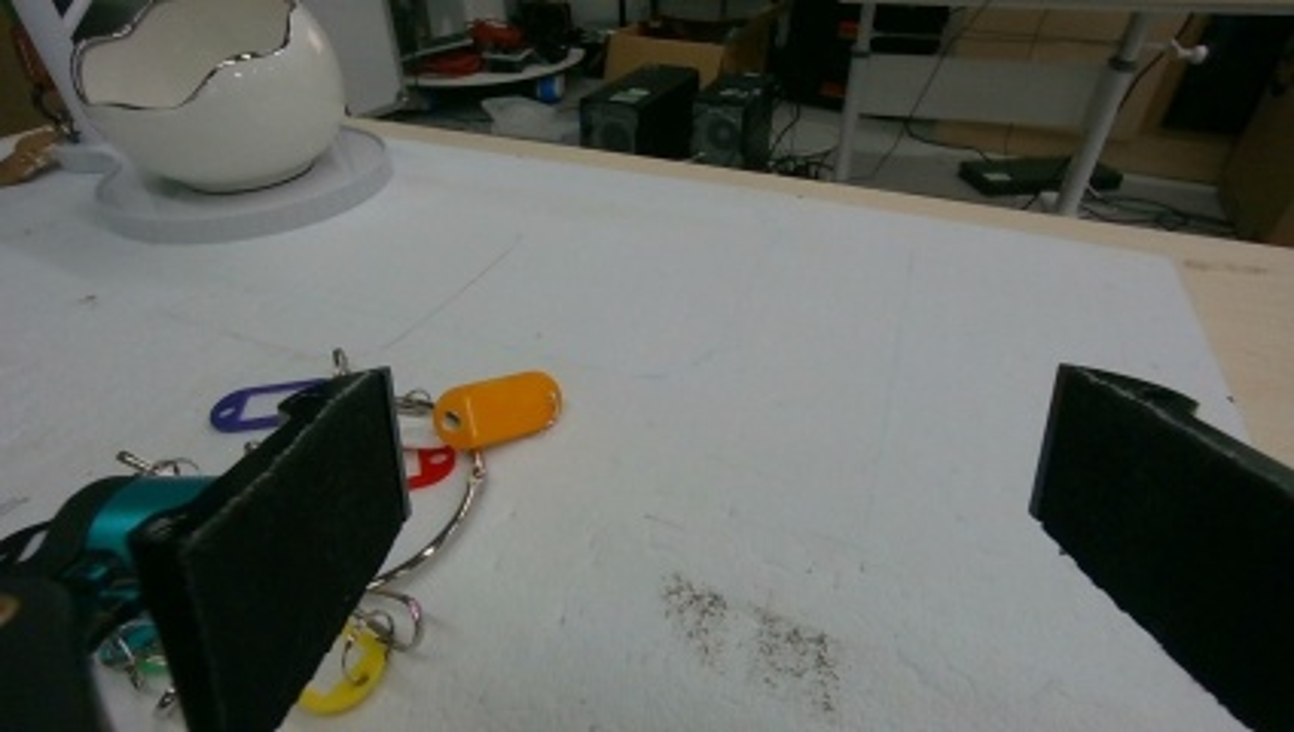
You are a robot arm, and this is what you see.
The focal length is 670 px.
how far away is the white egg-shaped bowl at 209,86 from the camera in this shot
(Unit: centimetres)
Roughly 33cm.
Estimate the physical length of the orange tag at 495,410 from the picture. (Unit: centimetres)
Roughly 5cm.
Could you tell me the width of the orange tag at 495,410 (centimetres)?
Roughly 2cm.
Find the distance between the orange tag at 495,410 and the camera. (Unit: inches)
Roughly 9in.
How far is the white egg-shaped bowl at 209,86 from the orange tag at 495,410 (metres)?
Roughly 0.25m.
